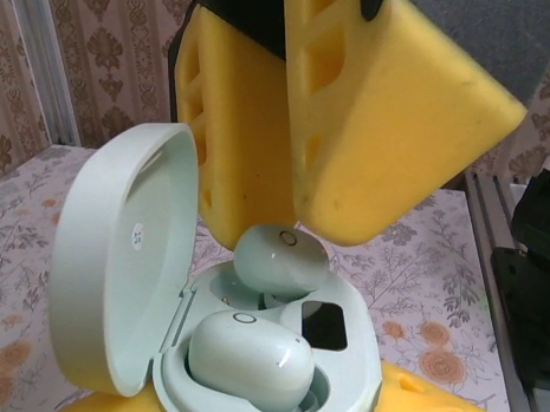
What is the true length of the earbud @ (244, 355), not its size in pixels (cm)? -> 2.0 cm.
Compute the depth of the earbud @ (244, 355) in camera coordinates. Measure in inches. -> 2.8 in.
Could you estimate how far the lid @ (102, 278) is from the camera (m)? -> 0.057 m.
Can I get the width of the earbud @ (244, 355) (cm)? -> 1.3 cm.
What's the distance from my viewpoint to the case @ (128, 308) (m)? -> 0.084 m.
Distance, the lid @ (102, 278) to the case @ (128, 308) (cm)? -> 2.9 cm.
